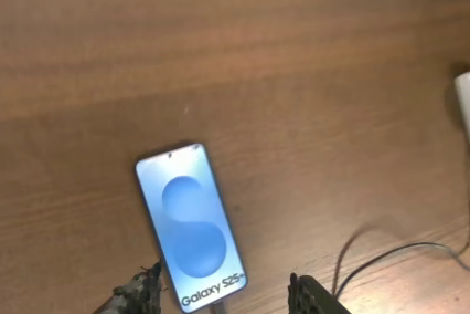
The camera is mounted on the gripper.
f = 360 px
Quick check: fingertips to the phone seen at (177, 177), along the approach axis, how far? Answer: 244 mm
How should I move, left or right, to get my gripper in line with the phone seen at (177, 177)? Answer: left
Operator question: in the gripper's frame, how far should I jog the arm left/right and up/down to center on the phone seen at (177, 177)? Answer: left: 55 mm; down: 95 mm
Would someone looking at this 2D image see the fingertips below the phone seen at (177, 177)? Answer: yes
